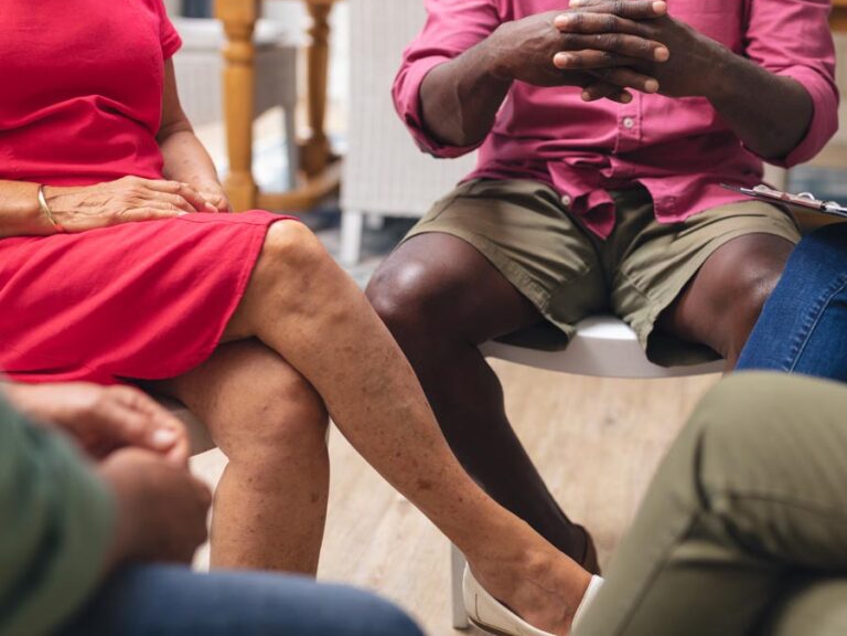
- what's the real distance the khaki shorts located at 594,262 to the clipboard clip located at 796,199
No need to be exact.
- 34 cm
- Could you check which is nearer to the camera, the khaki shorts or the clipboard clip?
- The clipboard clip
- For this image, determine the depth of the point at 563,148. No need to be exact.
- 210 cm
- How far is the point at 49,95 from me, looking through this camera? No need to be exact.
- 183 cm
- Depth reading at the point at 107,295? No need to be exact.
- 168 cm
